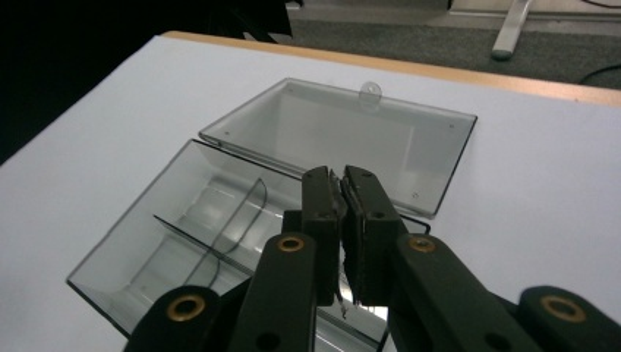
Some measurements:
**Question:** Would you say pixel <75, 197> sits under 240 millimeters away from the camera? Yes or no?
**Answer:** no

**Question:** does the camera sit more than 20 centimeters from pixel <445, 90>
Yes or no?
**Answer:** yes

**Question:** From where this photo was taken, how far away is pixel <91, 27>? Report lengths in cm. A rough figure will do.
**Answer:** 87 centimeters

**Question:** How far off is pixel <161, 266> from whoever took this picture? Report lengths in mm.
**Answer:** 236 millimeters

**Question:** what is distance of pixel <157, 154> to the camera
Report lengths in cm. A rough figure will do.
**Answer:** 31 centimeters

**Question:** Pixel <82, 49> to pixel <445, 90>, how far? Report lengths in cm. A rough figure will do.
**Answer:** 97 centimeters

